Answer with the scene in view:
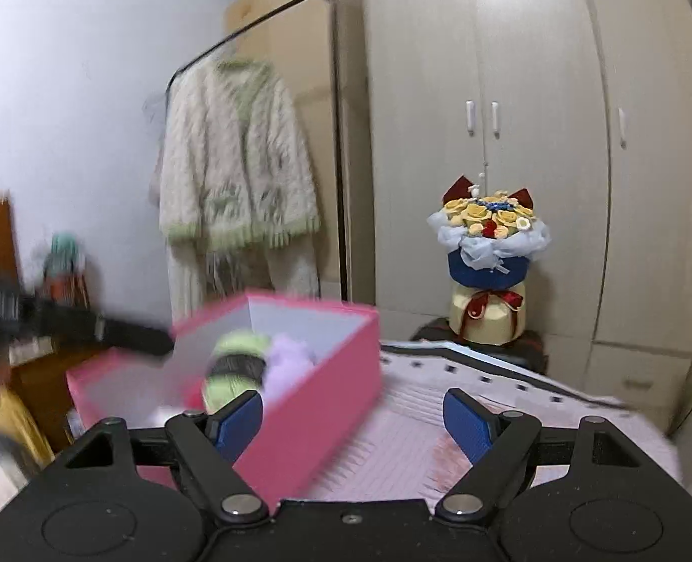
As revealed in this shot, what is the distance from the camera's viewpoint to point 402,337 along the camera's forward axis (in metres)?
1.206

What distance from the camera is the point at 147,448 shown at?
0.247 feet

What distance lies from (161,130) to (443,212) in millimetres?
1358

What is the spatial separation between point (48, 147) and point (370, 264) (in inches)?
55.34

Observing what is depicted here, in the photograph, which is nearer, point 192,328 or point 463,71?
point 192,328

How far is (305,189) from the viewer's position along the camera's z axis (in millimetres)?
1269

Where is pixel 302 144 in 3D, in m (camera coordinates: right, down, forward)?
(-0.153, -0.482, 1.254)

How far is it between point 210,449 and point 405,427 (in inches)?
13.79

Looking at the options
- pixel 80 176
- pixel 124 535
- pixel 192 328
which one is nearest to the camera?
pixel 124 535

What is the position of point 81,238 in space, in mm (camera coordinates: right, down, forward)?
(-1097, -203, 1272)

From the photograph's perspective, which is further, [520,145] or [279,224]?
[279,224]

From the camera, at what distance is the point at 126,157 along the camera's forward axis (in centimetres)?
136.9

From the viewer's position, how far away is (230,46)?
3.569 ft

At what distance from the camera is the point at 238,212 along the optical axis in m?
1.128

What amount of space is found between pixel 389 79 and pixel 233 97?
1.628 feet

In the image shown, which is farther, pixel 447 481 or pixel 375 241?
pixel 375 241

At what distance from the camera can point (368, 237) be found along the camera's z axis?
1.361 metres

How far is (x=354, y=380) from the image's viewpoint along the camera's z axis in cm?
36.5

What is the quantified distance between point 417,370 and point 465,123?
751 millimetres

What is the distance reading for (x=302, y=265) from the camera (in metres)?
1.420

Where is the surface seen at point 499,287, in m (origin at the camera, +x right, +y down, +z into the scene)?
(0.342, 0.011, 0.793)

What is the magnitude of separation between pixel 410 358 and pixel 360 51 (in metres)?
1.156

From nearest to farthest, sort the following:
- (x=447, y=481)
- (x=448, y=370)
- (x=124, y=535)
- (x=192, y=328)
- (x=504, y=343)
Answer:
(x=124, y=535)
(x=447, y=481)
(x=192, y=328)
(x=448, y=370)
(x=504, y=343)
